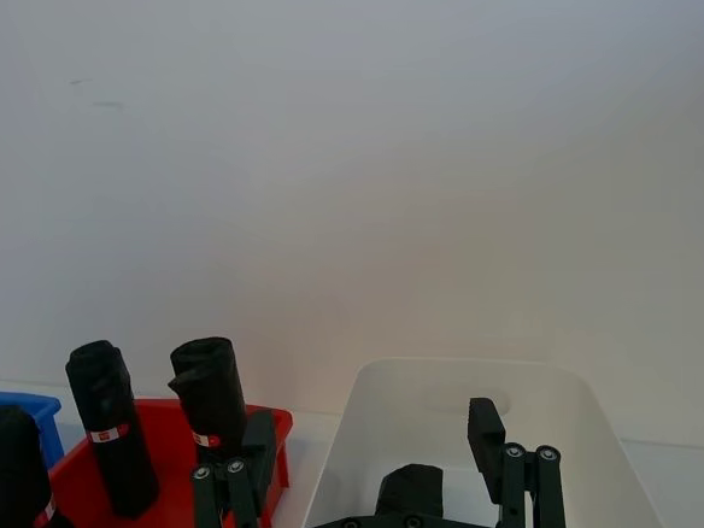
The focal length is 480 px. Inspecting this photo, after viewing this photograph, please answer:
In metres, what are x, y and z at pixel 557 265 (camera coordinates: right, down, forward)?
(0.191, 0.002, 0.436)

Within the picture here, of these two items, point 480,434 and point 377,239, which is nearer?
point 480,434

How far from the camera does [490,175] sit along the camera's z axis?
424 millimetres

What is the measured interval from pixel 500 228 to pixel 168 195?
34.1 centimetres

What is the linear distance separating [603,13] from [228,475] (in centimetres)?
41.6

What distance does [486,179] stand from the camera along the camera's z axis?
0.426 m

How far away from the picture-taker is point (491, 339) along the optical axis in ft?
1.555

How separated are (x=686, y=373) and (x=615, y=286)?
0.113m

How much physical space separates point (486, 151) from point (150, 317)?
1.367 feet

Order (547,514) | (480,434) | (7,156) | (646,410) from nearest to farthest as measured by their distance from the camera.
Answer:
(547,514)
(480,434)
(646,410)
(7,156)

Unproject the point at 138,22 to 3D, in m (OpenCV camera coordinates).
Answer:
(-0.203, -0.230, 0.454)

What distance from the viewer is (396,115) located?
1.400ft

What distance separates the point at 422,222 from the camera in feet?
1.484

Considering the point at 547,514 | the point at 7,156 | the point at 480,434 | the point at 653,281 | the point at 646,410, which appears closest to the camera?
the point at 547,514

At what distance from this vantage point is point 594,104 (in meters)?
0.387

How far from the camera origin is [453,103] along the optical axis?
0.413m

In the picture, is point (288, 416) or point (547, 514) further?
point (288, 416)

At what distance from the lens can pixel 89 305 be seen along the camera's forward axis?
0.575 metres

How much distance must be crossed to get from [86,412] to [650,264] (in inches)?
19.59

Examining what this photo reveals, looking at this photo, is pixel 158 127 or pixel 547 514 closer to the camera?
pixel 547 514

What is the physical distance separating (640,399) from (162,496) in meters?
0.473

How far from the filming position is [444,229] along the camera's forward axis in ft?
1.475

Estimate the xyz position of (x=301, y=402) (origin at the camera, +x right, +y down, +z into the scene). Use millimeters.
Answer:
(-58, 162, 554)
